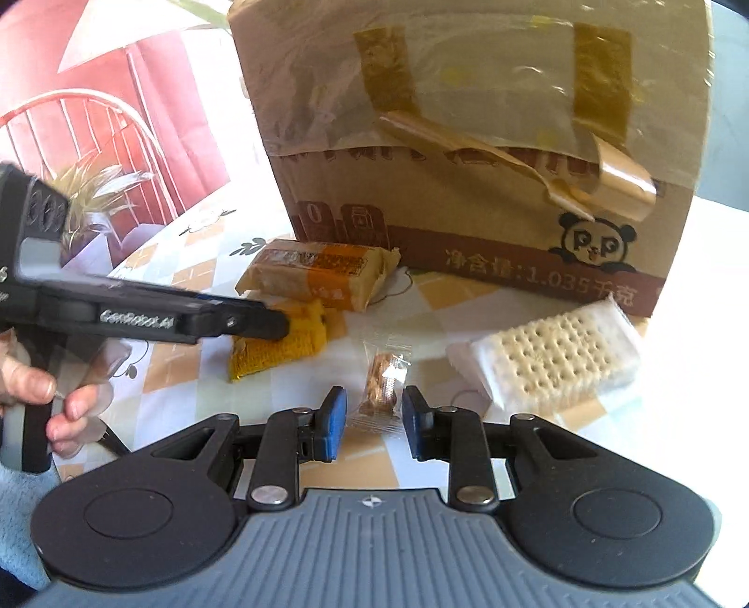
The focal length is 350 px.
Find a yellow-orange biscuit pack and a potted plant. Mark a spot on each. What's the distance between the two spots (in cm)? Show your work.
Yellow-orange biscuit pack: pixel (319, 271), depth ≈ 22.9 cm
Potted plant: pixel (94, 187), depth ≈ 36.7 cm
Gap in the image plane ≈ 40.0 cm
Depth gap = 36.7 − 22.9 = 13.8 cm
Straight-line distance = √(gap in the image plane² + depth gap²) = √(40.0² + 13.8²) = 42.3 cm
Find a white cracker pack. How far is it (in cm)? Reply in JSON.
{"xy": [553, 356], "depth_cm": 15.8}
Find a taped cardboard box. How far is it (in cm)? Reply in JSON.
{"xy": [468, 155], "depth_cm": 17.1}
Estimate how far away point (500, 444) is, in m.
0.087
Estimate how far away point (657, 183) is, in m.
0.122
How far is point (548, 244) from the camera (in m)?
0.183
